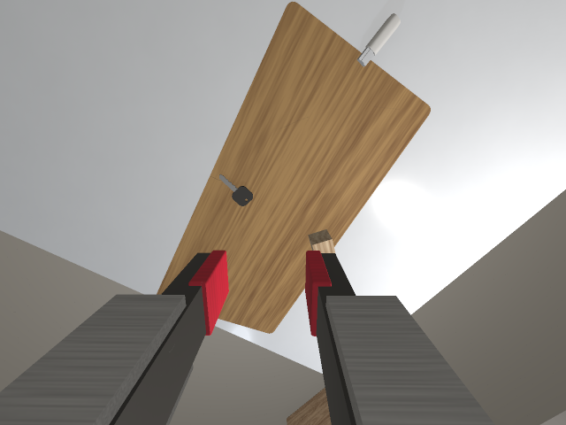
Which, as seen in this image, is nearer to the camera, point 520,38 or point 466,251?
point 520,38

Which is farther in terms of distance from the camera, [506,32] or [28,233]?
[28,233]

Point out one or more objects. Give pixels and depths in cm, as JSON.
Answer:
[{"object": "plug", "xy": [379, 39], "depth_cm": 26.9}, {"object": "key", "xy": [238, 192], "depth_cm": 33.4}, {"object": "cube", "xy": [322, 242], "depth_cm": 35.0}]

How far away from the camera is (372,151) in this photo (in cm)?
33.5

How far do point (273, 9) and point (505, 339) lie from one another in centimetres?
284.7

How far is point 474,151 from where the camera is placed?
1.155 feet

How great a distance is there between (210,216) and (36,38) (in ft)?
0.850

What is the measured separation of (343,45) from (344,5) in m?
0.037

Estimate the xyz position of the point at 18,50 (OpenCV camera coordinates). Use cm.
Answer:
(-27.7, -16.9, 24.8)

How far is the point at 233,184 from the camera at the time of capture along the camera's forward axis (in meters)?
0.332

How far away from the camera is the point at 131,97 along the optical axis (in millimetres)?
277

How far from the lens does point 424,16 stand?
27.6 centimetres

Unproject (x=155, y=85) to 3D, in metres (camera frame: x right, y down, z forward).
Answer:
(-0.147, -0.146, 0.274)

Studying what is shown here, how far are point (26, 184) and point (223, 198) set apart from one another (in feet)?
0.803

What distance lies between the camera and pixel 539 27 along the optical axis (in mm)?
294

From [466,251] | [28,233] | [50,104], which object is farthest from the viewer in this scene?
[466,251]

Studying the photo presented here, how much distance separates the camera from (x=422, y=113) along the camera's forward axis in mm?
320

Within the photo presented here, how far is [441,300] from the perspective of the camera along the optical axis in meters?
1.705
